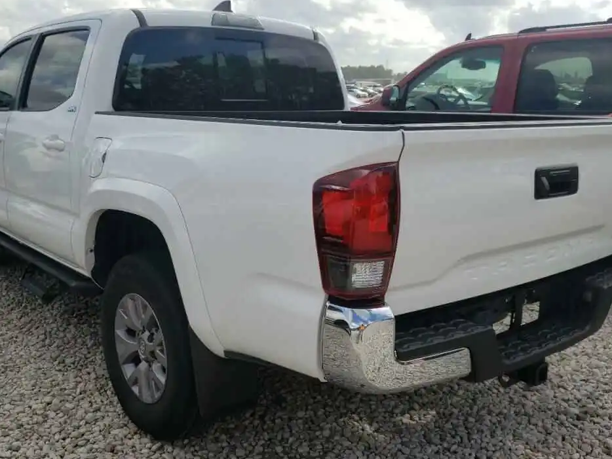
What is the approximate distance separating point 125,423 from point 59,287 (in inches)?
52.1

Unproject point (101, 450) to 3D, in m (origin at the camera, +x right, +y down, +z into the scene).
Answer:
(-0.92, 1.00, 3.10)

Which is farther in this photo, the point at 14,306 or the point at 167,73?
the point at 14,306

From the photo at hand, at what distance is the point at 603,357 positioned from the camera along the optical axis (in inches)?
168

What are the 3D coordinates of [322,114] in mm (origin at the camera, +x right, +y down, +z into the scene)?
(95, -658, 4000)

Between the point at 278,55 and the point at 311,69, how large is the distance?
0.92 ft

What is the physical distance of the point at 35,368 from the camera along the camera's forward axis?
3.93 meters

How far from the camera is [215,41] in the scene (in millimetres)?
3817

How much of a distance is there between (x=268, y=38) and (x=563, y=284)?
84.5 inches

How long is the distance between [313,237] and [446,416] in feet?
5.48

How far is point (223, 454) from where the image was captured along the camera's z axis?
10.1ft

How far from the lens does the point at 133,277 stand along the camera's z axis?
10.0 feet

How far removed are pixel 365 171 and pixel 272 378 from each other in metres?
1.94

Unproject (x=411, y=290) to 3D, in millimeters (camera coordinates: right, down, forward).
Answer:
(353, 204, 2344)

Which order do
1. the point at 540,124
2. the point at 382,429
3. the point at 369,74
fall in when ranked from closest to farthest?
the point at 540,124, the point at 382,429, the point at 369,74

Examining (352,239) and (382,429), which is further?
(382,429)

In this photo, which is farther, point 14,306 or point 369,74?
point 369,74

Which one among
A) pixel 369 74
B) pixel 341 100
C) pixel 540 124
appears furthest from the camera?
pixel 369 74

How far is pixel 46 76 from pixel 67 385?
5.88ft

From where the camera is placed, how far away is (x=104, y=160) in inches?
125

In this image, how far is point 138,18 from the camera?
356 cm

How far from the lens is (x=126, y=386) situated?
3.23 m

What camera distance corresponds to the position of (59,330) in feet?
14.7
